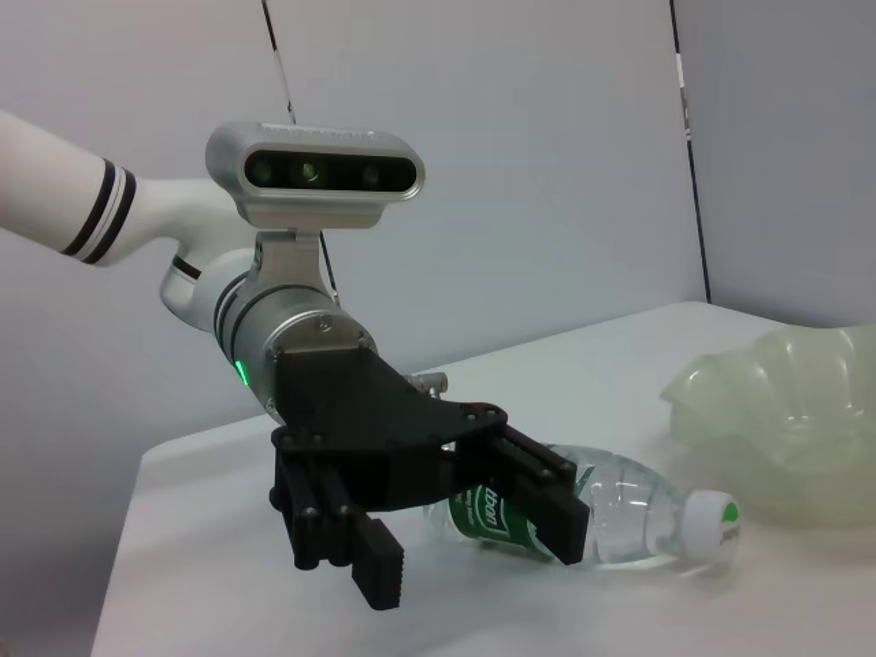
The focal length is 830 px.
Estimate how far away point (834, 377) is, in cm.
54.9
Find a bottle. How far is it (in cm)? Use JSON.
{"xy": [643, 519], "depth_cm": 41.0}
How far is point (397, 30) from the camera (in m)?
0.797
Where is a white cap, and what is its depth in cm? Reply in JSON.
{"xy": [709, 516], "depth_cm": 39.0}
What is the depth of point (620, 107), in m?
0.864
